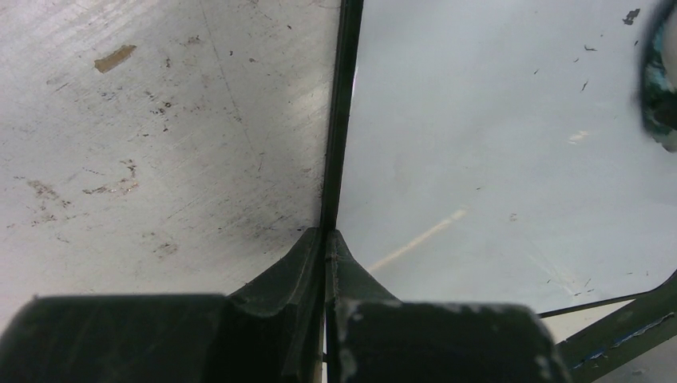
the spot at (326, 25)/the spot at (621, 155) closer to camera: The spot at (326, 25)
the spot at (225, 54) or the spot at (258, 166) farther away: The spot at (258, 166)
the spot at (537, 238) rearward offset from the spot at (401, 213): 1.5 inches
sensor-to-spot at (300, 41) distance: 4.3 inches
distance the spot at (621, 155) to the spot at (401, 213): 4.9 inches
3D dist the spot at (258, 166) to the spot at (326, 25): 2.1 inches
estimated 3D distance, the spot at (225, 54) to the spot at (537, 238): 7.4 inches
